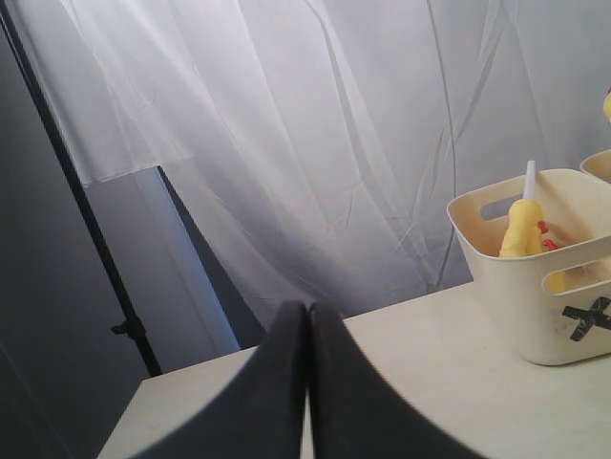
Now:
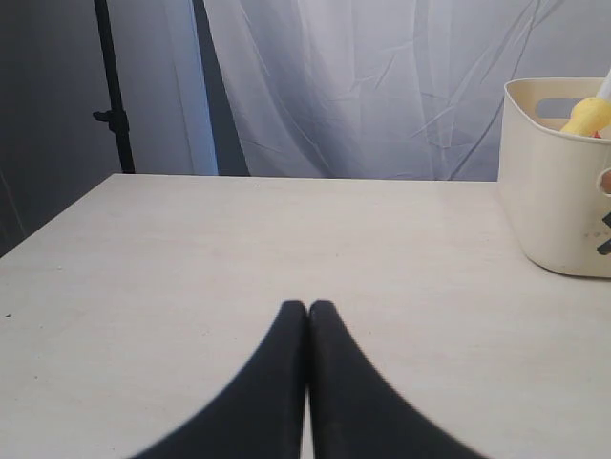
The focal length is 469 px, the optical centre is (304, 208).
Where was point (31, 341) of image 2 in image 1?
out of view
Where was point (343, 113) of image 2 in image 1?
[326, 252]
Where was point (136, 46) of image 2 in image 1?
[134, 249]
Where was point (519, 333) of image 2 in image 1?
[533, 441]
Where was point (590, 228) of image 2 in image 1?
[556, 323]
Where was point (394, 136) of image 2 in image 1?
[377, 258]
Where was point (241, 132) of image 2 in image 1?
[243, 293]
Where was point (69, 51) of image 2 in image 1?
[76, 272]
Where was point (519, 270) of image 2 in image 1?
[518, 372]
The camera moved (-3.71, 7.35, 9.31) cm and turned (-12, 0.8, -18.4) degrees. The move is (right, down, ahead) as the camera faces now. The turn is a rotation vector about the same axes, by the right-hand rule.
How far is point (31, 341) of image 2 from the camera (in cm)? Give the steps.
Same point in image 1: out of view, so can't triangulate
Depth ≈ 41.8 cm
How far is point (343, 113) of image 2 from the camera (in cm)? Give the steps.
Same point in image 1: (326, 252)
Lens distortion: small
Without the rotation = (326, 252) rotated by (12, -0.8, 18.4) degrees = (320, 159)
Parallax in y = 159 − 113 = 46 px
Pixels from centre = 159 − 208 = -49 px
Depth = (focal length × move down − pixels from centre × move ahead) / parallax = (469 × 7.35 − (-49) × 9.31) / 46 = (3447.15 − (-456.19)) / 46 = 3903.34 / 46 = 84.9 cm
